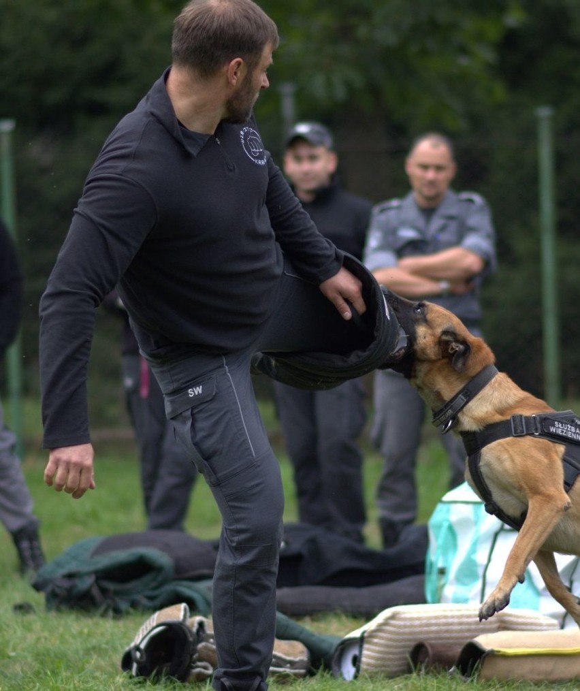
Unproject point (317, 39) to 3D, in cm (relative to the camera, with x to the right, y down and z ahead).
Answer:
(28, -308, 2100)

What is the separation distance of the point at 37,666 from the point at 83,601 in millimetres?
2028

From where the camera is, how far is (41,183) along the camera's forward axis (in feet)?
59.3

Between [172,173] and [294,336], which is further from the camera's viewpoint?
[294,336]

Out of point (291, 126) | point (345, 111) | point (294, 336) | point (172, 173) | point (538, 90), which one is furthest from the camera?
point (538, 90)

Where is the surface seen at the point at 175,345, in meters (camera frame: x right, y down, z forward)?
(-0.37, 0.00, 6.66)

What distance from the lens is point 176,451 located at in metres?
12.9

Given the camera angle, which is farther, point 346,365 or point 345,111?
point 345,111

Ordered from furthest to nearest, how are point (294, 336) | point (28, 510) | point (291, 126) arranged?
point (291, 126)
point (28, 510)
point (294, 336)

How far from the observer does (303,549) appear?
10.6 metres

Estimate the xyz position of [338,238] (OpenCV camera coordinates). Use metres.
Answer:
(0.30, -0.66, 12.98)

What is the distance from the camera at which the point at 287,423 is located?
13.0 meters

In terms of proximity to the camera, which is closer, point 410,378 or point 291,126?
point 410,378

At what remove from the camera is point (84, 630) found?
8.98 metres

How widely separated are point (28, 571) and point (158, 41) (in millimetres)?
14633

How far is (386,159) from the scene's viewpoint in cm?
1741

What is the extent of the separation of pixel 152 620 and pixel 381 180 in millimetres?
10278

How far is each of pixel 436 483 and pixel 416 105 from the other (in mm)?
7099

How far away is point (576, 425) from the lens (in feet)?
25.0

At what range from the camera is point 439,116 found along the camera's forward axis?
22719mm

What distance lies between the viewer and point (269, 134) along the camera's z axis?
2358 cm

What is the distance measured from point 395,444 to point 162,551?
252 centimetres

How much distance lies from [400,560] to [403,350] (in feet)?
9.03
